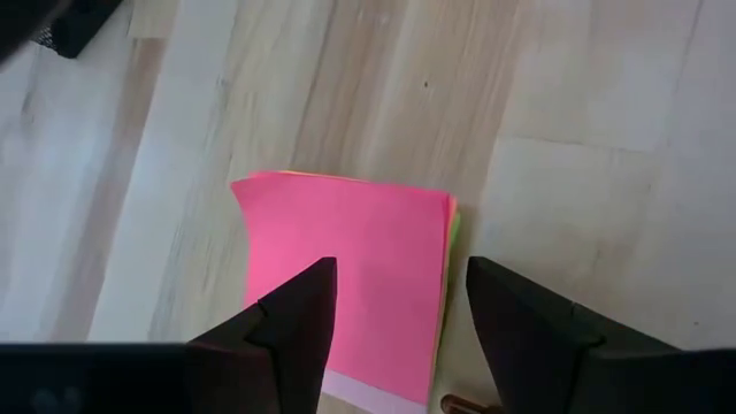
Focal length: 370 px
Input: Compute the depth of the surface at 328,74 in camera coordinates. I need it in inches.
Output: 6.0 in
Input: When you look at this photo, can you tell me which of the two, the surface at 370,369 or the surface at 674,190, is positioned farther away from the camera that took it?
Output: the surface at 370,369
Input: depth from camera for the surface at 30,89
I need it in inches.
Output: 9.9 in
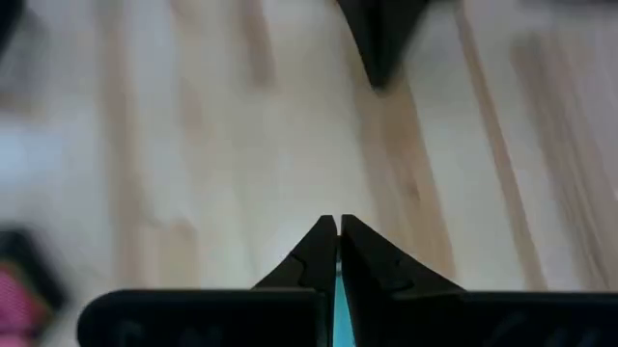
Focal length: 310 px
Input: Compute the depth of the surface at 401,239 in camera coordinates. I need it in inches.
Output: 7.5 in
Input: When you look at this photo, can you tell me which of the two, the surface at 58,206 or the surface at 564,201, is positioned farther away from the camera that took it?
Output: the surface at 58,206
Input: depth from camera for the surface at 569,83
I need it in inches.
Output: 6.8 in
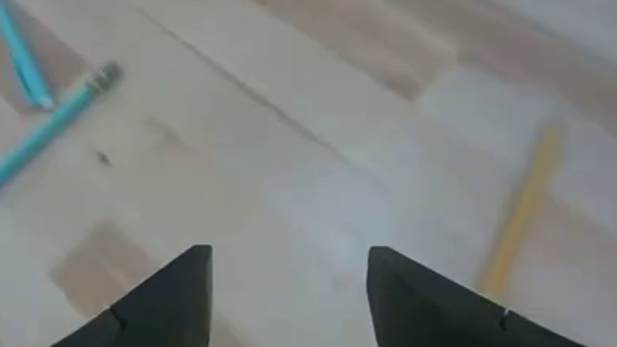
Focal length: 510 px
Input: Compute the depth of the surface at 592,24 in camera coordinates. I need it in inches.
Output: 11.1 in
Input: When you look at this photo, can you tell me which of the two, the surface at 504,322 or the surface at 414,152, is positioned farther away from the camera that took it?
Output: the surface at 414,152
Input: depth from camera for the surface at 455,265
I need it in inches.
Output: 9.0 in
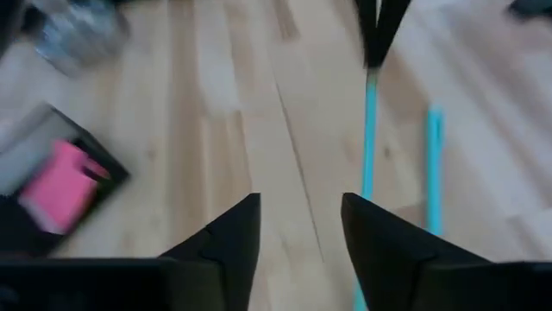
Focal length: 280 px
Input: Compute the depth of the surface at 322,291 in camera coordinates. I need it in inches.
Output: 7.8 in
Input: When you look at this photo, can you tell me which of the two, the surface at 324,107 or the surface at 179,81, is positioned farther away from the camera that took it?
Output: the surface at 179,81
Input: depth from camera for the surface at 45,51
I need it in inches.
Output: 14.8 in
